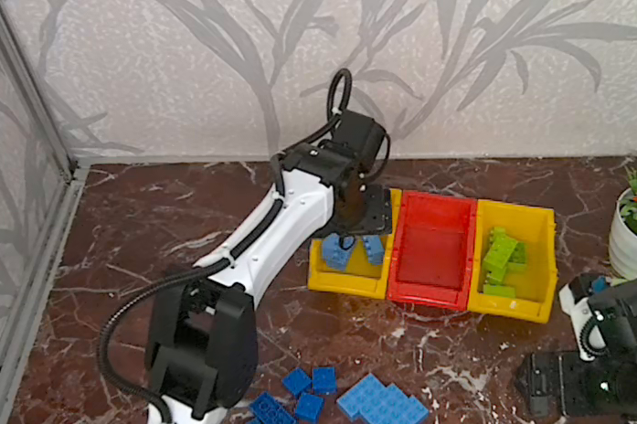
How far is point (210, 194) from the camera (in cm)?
118.8
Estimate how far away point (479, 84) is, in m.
1.16
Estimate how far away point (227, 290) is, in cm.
61.4
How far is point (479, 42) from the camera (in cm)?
109.4
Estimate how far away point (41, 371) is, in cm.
96.9
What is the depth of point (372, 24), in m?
1.06
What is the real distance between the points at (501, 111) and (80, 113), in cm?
74.4
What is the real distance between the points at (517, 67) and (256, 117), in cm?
46.2
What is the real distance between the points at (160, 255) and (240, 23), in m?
0.39
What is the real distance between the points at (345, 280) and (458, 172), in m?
0.33
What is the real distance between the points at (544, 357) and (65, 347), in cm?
69.1
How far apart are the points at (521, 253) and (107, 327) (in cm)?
69.0
